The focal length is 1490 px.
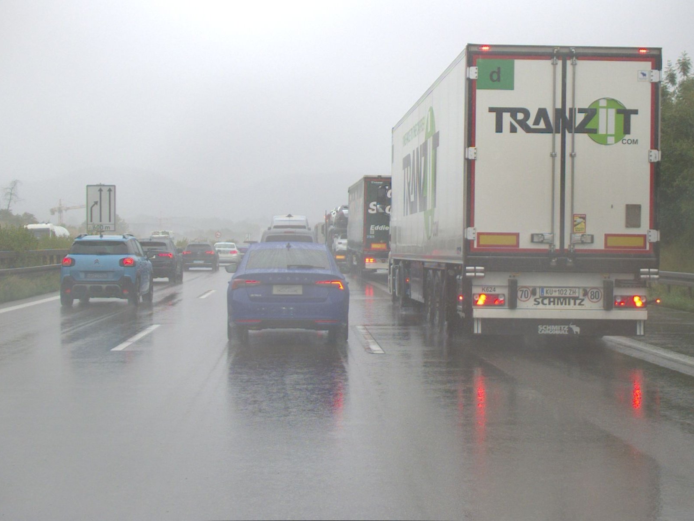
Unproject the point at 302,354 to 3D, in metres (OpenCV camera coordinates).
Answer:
(-0.60, 1.27, 20.35)

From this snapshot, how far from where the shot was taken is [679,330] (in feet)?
63.6

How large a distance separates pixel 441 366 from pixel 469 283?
1.15 metres

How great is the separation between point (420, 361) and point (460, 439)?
44.3 inches

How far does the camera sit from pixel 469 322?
63.4ft

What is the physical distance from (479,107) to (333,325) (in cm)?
359

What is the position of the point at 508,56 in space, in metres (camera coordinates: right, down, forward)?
(2.11, -2.64, 19.44)

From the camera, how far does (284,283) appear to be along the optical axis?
20430 mm

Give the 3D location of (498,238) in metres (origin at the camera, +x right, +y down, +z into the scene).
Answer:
(1.97, -0.29, 19.43)

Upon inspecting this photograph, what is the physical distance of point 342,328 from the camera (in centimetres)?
2046

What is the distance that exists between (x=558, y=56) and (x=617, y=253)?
105 inches

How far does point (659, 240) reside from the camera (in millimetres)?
19449

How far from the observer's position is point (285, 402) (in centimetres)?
2042

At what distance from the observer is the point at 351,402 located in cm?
1960

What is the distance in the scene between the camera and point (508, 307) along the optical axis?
19.5m

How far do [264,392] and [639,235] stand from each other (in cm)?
549

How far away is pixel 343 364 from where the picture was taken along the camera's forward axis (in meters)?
20.5

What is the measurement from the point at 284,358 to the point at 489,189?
144 inches
